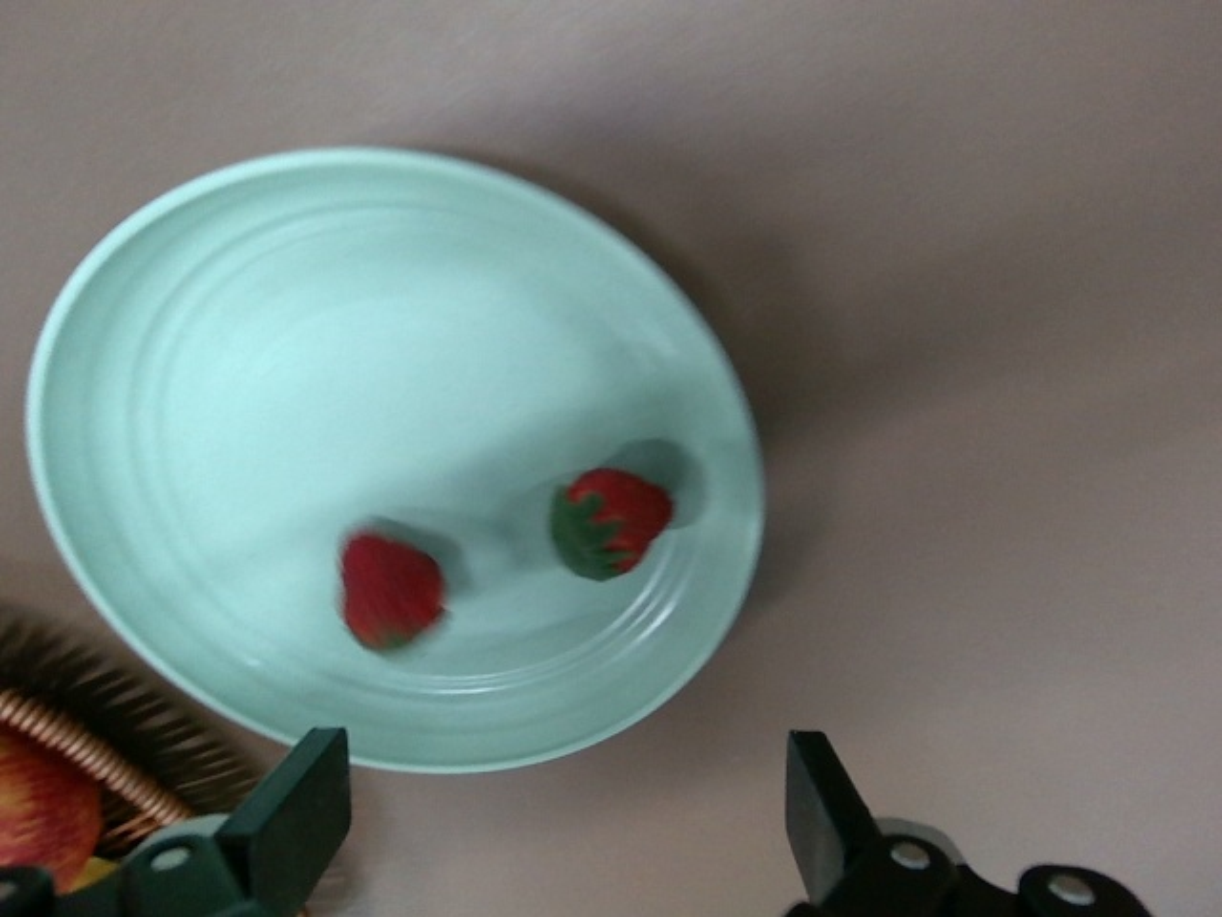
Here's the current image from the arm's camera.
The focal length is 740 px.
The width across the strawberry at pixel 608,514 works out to 3 cm.
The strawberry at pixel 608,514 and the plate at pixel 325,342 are 9 cm apart.
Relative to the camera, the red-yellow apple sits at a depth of 24 cm.
